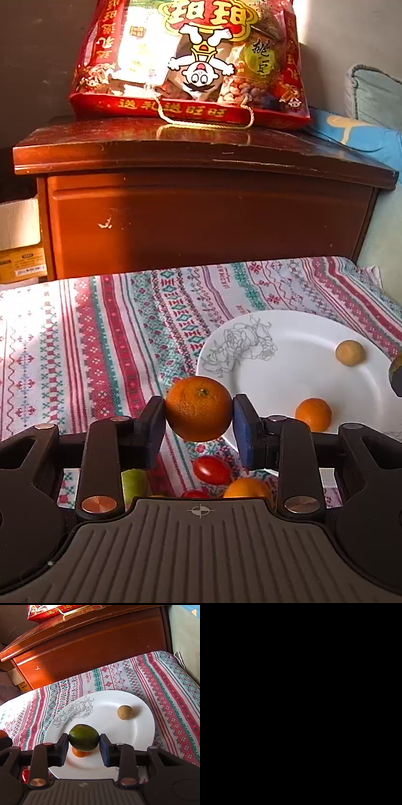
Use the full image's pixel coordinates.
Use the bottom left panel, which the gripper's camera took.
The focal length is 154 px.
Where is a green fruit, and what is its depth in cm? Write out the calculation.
Location: (84, 737)
Endpoints: (82, 751), (85, 724)
Size in the image = sqrt((85 - 82)^2 + (751 - 724)^2) = 27 px
Real size ≈ 2.5 cm
Depth = focal length * real size / size in the image = 154 * 2.5 / 27 = 14.3 cm
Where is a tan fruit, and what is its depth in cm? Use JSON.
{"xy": [124, 712], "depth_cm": 24.8}
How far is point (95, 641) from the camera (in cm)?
36.5
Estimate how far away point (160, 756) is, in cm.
7.6
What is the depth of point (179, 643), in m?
0.308
